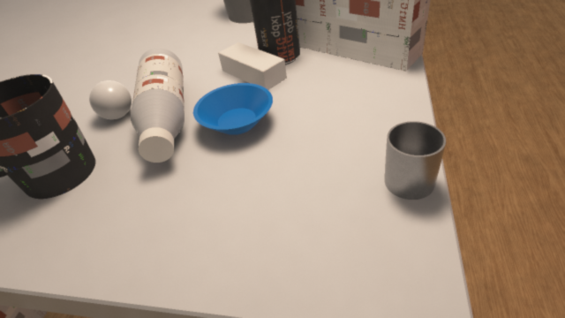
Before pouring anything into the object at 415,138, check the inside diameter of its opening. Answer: About 3.8 centimeters.
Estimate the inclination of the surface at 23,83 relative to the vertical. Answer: About 0 degrees.
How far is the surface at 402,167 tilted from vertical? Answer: About 1 degree.
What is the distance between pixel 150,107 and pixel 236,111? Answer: About 8.9 centimeters.
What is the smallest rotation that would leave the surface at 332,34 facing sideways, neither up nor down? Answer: About 0 degrees.
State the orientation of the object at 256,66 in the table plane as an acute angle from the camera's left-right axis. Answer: About 45 degrees.
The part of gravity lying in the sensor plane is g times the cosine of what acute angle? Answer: About 42 degrees.
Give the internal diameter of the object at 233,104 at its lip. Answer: About 7.3 centimeters.
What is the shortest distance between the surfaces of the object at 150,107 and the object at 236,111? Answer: About 0.9 centimeters.
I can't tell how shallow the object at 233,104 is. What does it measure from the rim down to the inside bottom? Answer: About 1.8 centimeters.
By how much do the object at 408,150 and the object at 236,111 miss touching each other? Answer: About 12.1 centimeters.
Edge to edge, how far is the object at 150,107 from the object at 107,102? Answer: About 0.9 centimeters.
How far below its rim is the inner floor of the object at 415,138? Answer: About 4.2 centimeters.
